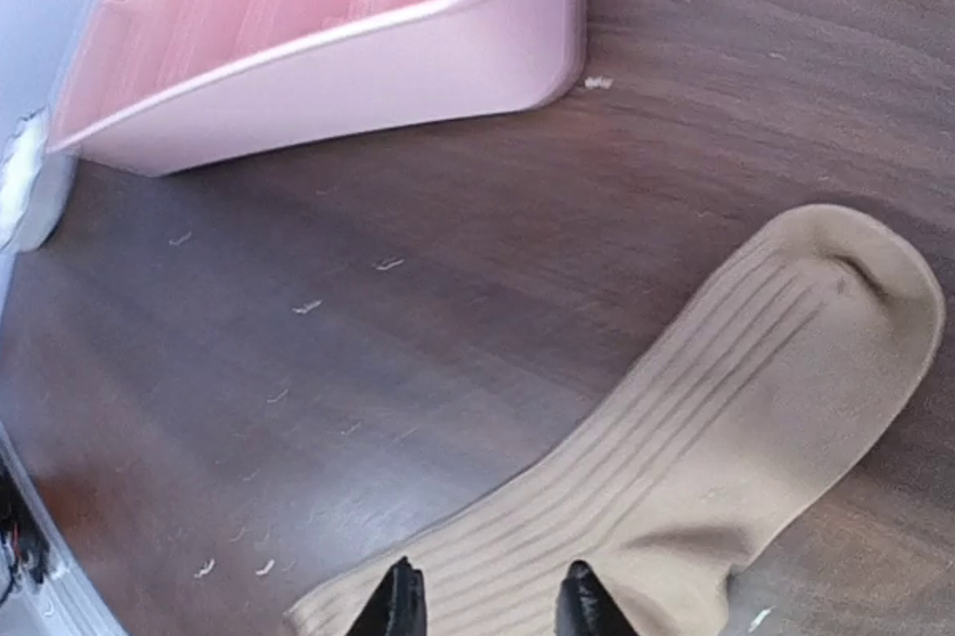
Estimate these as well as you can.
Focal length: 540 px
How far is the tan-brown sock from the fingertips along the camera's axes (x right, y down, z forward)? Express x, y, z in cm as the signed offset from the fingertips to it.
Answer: (10.2, -3.8, 6.1)
